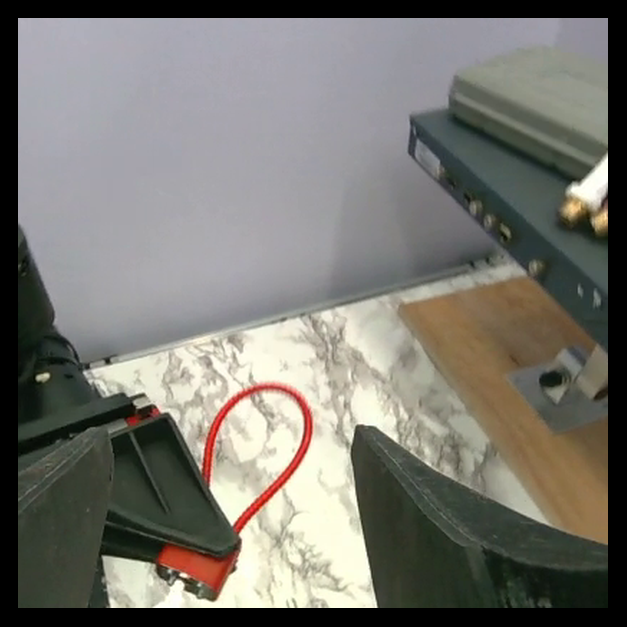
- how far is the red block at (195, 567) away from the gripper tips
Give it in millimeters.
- 143 millimeters
